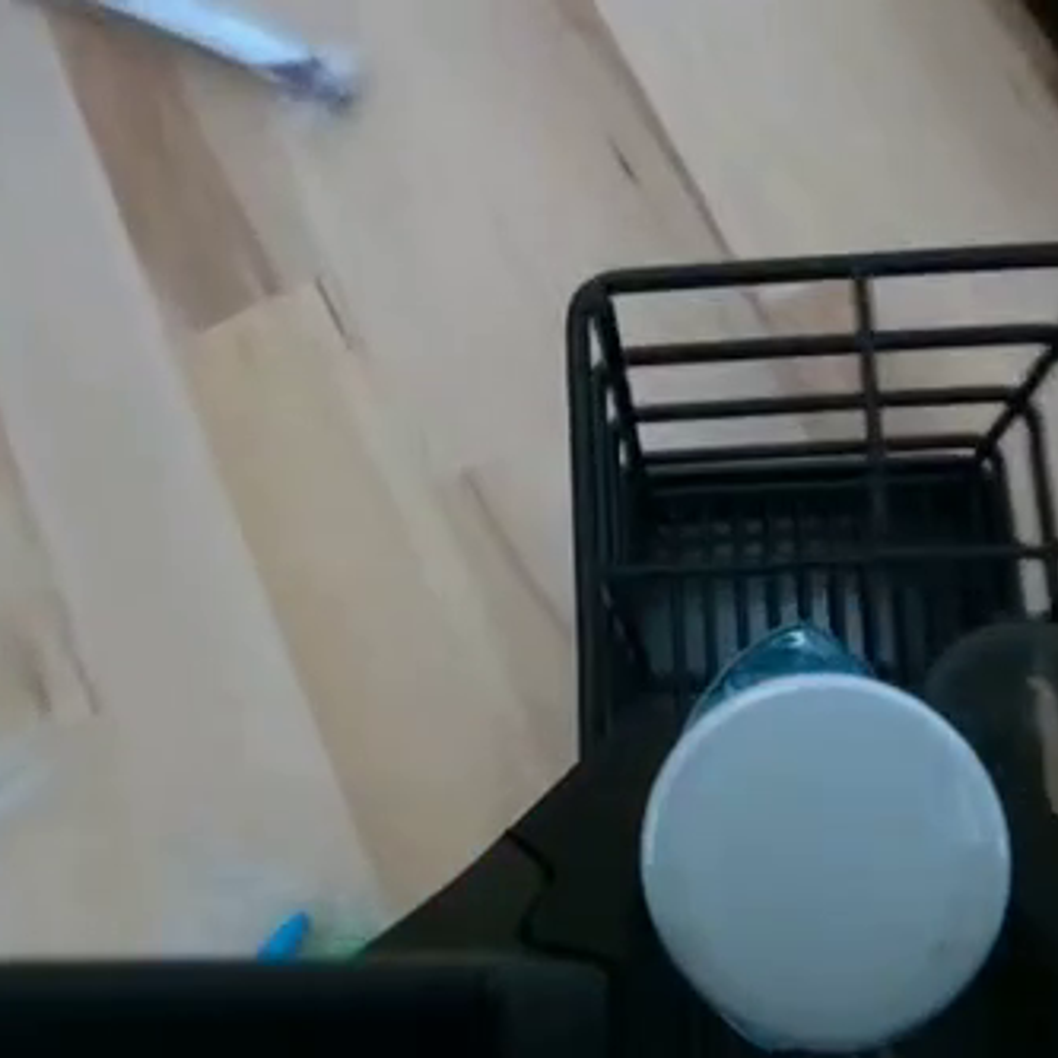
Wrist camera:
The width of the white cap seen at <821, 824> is 2.3 cm.
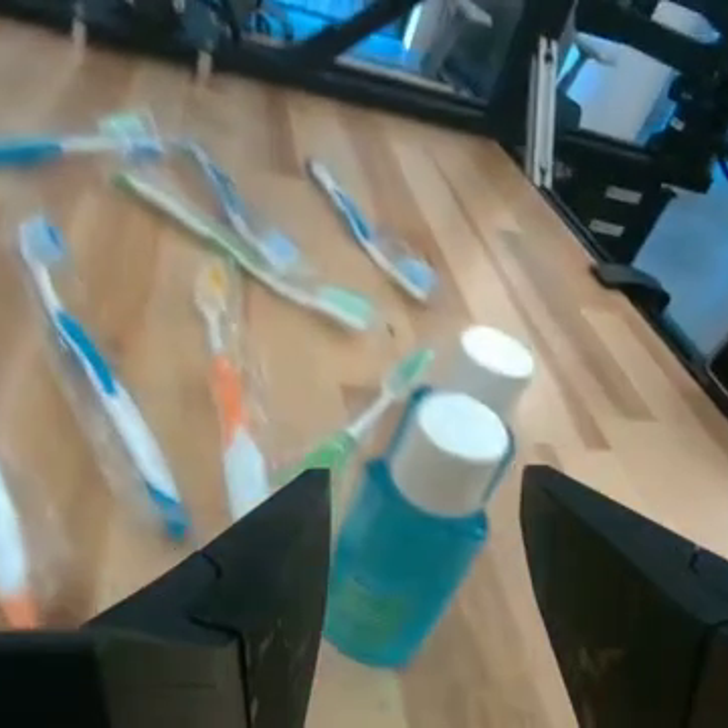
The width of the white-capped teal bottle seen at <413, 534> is 3.4 cm.
